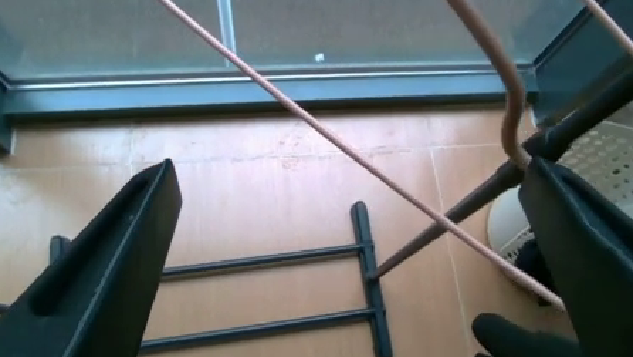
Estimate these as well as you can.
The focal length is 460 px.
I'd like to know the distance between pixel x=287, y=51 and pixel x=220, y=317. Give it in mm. 678
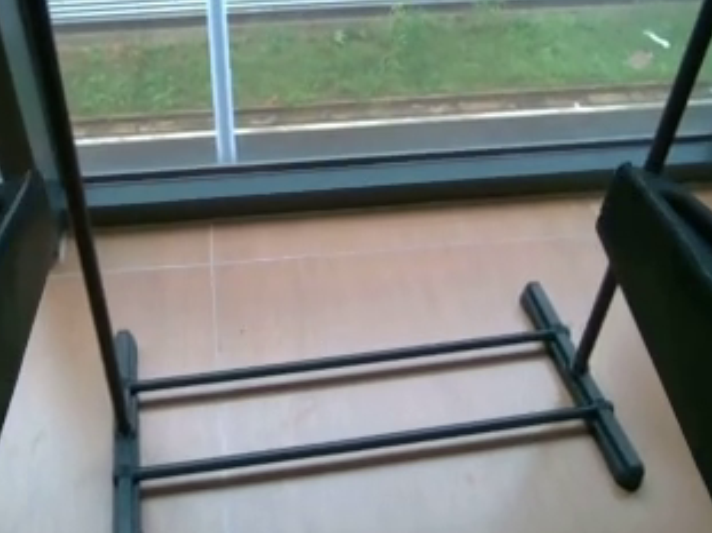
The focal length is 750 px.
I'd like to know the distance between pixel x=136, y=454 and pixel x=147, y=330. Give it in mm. 160
